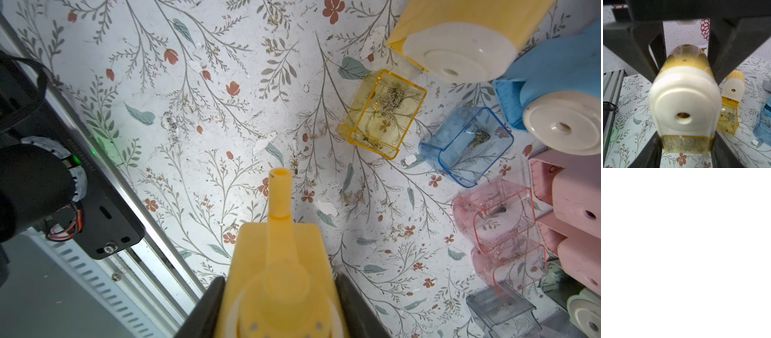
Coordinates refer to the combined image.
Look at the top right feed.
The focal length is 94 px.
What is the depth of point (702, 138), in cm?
7.3
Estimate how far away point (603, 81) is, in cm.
37.5
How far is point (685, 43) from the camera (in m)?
0.506
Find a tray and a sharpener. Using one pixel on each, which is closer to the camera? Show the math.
Tray: at (676, 143), depth ≈ 7.8 cm
Sharpener: at (684, 101), depth ≈ 5.0 cm
Depths: 5.0 < 7.8
Closer: sharpener
